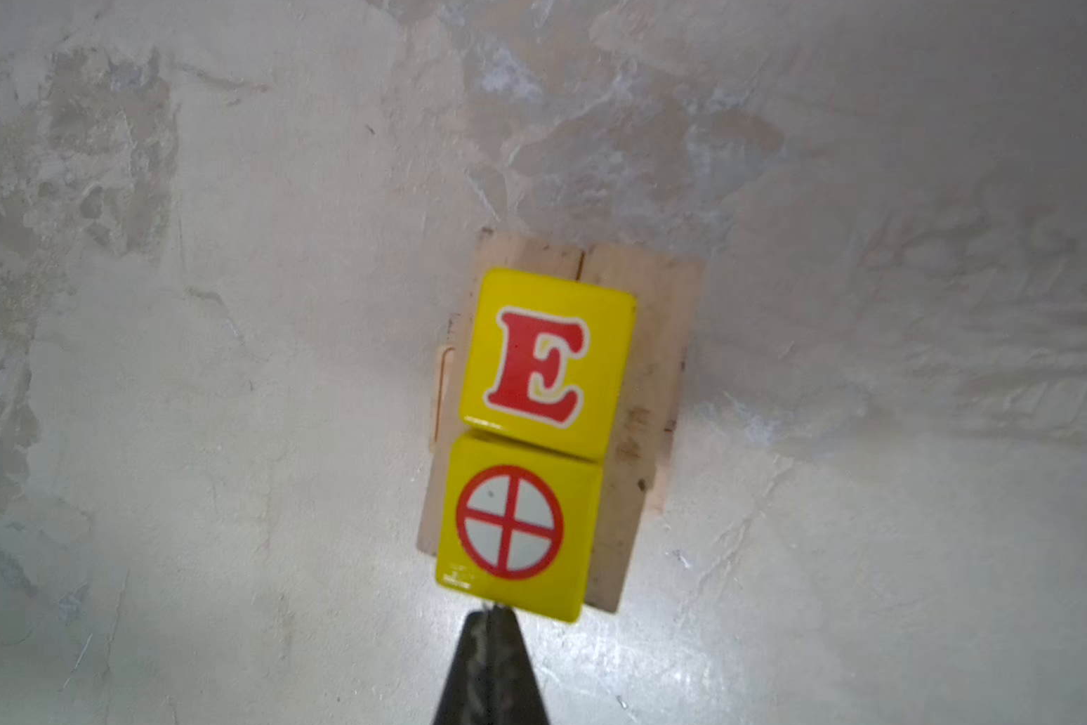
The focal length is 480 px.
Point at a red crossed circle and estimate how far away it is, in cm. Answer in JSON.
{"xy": [513, 472], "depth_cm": 9.0}
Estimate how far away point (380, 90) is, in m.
0.174
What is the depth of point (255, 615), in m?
0.202
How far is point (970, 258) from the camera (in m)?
0.134
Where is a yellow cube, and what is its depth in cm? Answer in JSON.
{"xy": [550, 329], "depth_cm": 8.6}
